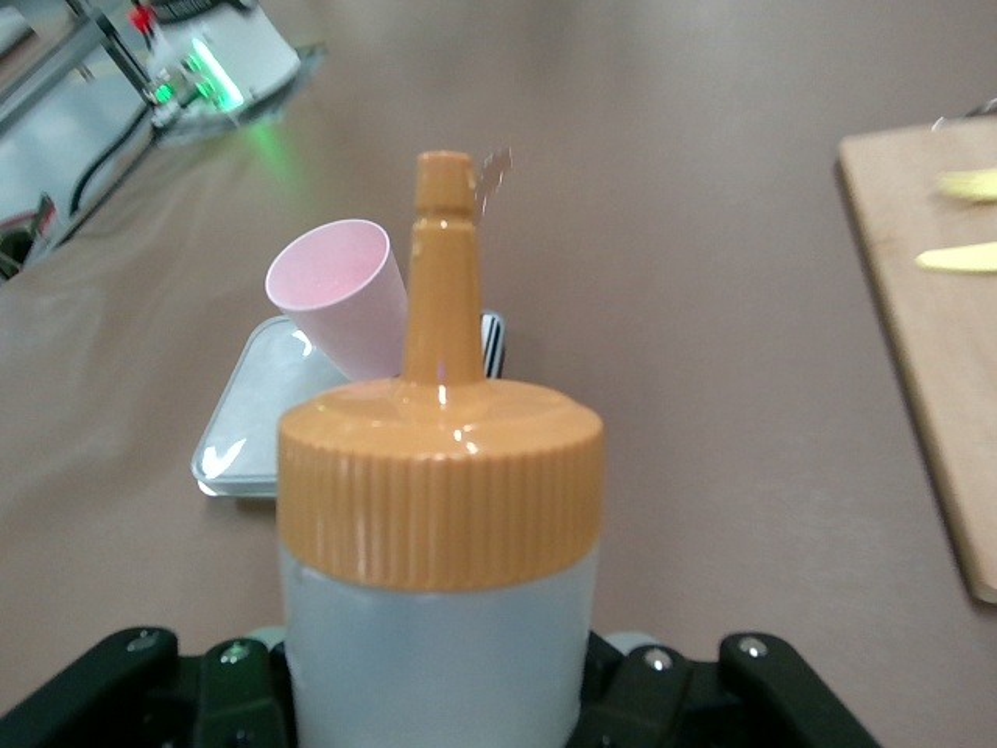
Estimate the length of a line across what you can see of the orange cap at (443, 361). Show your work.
Physical size ≈ 6.8 cm
Edge pixels: (437, 589), (449, 153)
Size in pixels = √((449 - 437)² + (589 - 153)²) = 436 px
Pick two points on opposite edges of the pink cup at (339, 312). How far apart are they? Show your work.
Physical size ≈ 6.7 cm
Edge pixels: (311, 341), (393, 259)
Size in pixels = √((393 - 311)² + (341 - 259)²) = 116 px
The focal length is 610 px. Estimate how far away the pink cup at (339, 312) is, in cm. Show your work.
Distance = focal length × physical size / size in pixels = 610 × 6.7 / 116 = 35.2 cm
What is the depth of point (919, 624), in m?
0.264
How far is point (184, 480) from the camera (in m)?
0.439
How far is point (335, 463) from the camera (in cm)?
8.9
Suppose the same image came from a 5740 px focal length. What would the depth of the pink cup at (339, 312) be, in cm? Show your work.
Distance = focal length × physical size / size in pixels = 5740 × 6.7 / 116 = 331.5 cm
